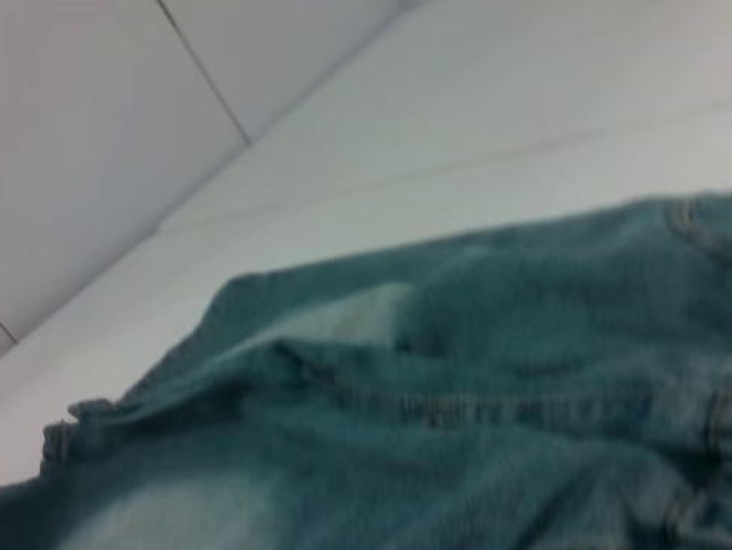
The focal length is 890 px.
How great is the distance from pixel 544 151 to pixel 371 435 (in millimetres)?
294

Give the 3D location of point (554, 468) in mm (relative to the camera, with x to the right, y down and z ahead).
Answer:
(60, 62, 290)

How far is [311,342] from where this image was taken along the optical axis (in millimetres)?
459

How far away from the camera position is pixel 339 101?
110.0 cm

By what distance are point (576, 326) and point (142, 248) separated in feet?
2.37

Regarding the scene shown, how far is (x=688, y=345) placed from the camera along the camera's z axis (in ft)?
1.05

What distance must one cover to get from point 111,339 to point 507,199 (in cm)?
38.6

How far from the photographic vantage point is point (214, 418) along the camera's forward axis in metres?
0.51

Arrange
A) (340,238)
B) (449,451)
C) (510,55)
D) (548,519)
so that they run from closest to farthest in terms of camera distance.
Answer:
1. (548,519)
2. (449,451)
3. (340,238)
4. (510,55)

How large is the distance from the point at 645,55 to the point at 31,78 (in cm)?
64.8

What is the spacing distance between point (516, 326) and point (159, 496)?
0.22 metres

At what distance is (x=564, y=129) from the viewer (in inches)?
25.05

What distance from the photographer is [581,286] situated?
37.9 cm

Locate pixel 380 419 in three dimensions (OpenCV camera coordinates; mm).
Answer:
(7, 66, 410)

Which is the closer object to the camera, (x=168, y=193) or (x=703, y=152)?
(x=703, y=152)

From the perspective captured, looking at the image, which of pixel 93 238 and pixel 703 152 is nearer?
pixel 703 152

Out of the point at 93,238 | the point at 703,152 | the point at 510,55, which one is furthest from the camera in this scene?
the point at 93,238

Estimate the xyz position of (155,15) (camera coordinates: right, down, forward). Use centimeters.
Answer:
(-25.3, -31.1, 106.9)

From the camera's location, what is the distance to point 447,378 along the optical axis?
15.67 inches

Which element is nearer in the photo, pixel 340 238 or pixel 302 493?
pixel 302 493

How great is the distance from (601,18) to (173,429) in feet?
1.75

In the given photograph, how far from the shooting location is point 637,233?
0.38 metres

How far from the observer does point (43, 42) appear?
3.214 feet
